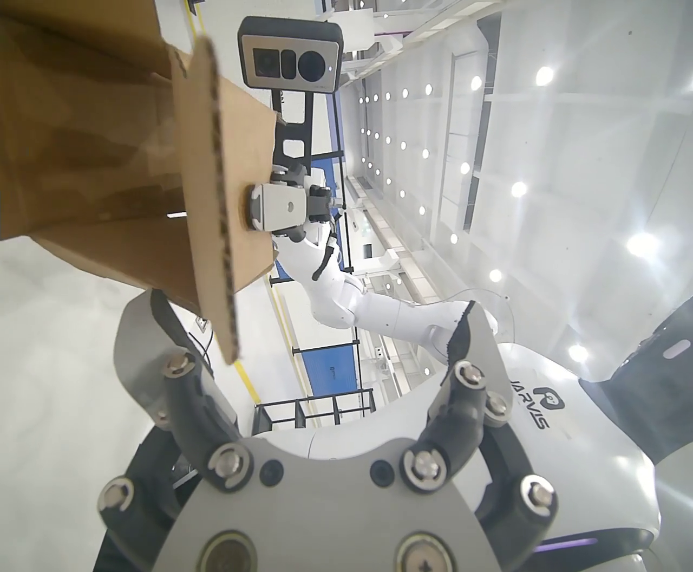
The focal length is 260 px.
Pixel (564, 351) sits 367.7 centimeters from the camera.
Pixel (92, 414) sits 25.9 centimeters from the camera.
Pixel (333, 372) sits 374.3 centimeters from the camera.
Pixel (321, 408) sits 327.8 centimeters from the camera.
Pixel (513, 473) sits 6.3 centimeters from the camera.
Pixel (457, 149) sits 490.1 centimeters from the camera.
